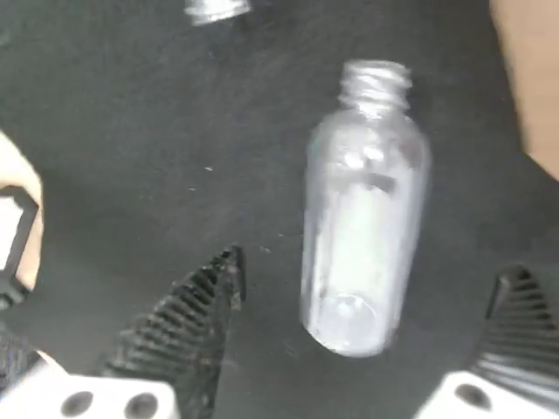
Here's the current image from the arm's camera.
- the spot at 309,368 distance from viewpoint: 22.7 centimeters
- the spot at 119,71 distance from viewpoint: 16.4 centimeters
- the spot at 554,212 distance from viewpoint: 17.1 centimeters
- the spot at 124,177 distance from viewpoint: 18.6 centimeters
- the spot at 529,44 distance from viewpoint: 13.8 centimeters
